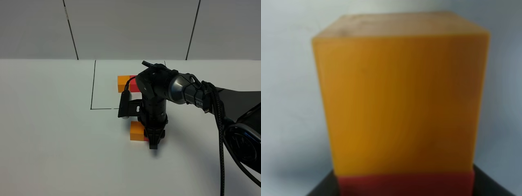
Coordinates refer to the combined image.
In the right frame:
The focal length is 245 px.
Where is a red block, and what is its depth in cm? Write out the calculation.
Location: (405, 184)
Edges: (340, 188), (472, 183)
Apparent span = √((472 - 340)² + (188 - 183)²) = 132 px
True span ≈ 4.6 cm
Distance from the camera = focal length · true span / apparent span = 245 · 4.6 / 132 = 8.5 cm
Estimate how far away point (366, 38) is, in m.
0.064
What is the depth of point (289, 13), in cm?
9.7
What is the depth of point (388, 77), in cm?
6.9
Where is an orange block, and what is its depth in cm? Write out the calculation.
Location: (399, 98)
Edges: (323, 103), (480, 103)
Apparent span = 480 - 323 = 157 px
True span ≈ 4.6 cm
Distance from the camera = focal length · true span / apparent span = 245 · 4.6 / 157 = 7.2 cm
